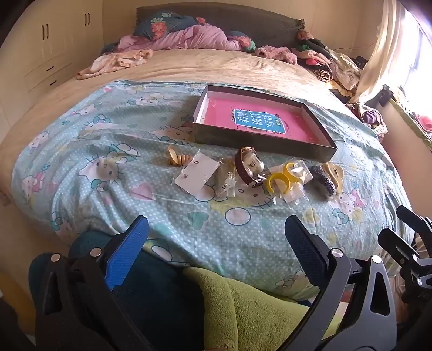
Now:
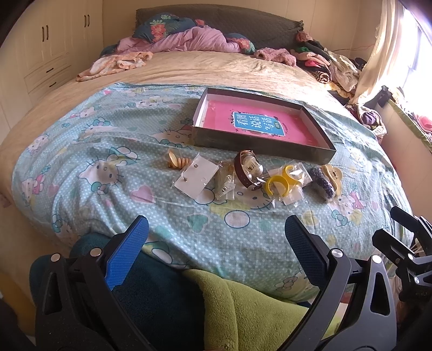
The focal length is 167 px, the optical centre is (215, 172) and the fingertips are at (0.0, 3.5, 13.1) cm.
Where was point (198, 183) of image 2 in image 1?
[198, 180]
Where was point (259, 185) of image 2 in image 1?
[260, 182]
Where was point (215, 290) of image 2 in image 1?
[215, 288]
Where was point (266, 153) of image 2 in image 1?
[267, 150]
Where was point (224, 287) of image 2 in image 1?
[224, 285]
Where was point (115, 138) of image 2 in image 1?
[115, 135]
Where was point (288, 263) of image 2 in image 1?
[289, 261]
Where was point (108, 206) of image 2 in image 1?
[108, 203]
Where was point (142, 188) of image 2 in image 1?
[142, 185]
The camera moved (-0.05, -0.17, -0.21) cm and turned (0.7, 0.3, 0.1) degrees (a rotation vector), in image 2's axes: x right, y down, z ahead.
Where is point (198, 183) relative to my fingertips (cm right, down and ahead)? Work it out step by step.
In image 1: (198, 180)
Lens distortion: small
Corrected for the turn = (198, 180) rotated by (-0.7, -0.3, -0.1) degrees = (197, 182)
Disparity in x = 197 - 198 = -1 px, too small to triangulate
Estimated depth ≈ 24.2 cm
Right of the camera = (x - centre x) × depth / focal length = (198 - 215) × 24.2 / 167 = -2.5 cm
Down from the camera = (y - centre y) × depth / focal length = (183 - 172) × 24.2 / 167 = 1.6 cm
Offset = (right, down, depth) - fingertips = (-2.5, 1.6, 24.2) - (0.0, 3.5, 13.1) = (-2.5, -1.9, 11.1) cm
Would the fingertips close on that exact spot? no
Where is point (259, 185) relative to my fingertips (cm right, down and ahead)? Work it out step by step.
In image 1: (260, 182)
Lens distortion: small
Corrected for the turn = (260, 182) rotated by (-0.7, -0.3, -0.1) degrees = (259, 184)
Disparity in y = 184 - 185 = -1 px, too small to triangulate
Estimated depth ≈ 24.7 cm
Right of the camera ≈ 6.8 cm
Down from the camera ≈ 2.0 cm
Offset = (right, down, depth) - fingertips = (6.8, 2.0, 24.7) - (0.0, 3.5, 13.1) = (6.8, -1.5, 11.6) cm
Would the fingertips close on that exact spot? no
